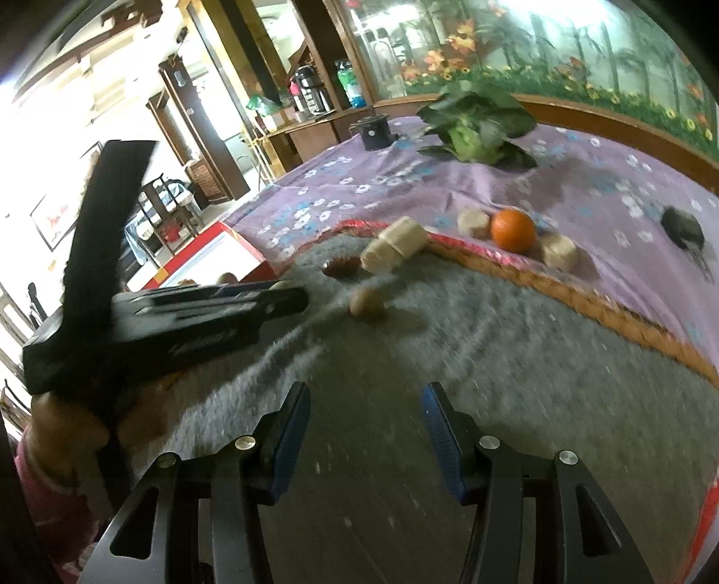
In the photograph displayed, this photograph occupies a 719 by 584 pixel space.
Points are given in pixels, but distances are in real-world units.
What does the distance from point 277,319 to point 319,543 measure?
16.2 centimetres

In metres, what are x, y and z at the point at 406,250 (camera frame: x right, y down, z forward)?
(0.031, -0.048, 0.188)

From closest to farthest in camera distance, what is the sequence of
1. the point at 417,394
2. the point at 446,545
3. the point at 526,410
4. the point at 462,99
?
the point at 446,545 < the point at 526,410 < the point at 417,394 < the point at 462,99

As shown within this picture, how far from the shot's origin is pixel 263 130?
5.234ft

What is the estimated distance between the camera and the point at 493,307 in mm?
157

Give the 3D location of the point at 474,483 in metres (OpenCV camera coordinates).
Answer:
(0.031, 0.046, 0.063)

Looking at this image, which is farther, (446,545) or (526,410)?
(526,410)

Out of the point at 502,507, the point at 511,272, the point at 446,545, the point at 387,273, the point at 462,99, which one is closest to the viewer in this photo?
the point at 502,507

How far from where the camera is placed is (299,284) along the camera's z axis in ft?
0.77

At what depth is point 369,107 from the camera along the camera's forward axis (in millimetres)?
1139

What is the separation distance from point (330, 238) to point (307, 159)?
1.66 metres

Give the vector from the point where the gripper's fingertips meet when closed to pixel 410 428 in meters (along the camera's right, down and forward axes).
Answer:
(0.023, 0.019, 0.002)

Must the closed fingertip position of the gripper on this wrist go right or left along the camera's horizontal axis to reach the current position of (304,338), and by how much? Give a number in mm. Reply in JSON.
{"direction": "left", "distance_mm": 42}

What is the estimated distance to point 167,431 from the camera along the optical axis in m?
0.17

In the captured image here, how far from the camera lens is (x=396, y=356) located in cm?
16.1

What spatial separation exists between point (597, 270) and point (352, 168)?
38.9 cm

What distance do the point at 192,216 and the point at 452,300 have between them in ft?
12.78

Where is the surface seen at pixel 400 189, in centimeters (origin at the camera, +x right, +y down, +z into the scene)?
(4.5, -15.2, 29.7)

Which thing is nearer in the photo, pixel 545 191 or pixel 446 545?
pixel 446 545

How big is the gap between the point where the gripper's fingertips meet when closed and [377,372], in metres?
0.03

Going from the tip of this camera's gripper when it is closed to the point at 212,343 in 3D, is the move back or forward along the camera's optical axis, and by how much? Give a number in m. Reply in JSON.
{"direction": "back", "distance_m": 0.033}

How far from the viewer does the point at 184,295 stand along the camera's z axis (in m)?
0.15

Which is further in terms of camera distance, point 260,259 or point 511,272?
point 260,259

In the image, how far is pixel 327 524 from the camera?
0.356 feet

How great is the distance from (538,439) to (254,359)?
18.8 centimetres

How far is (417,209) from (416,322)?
0.469 ft

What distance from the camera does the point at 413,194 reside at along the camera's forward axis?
27.9 centimetres
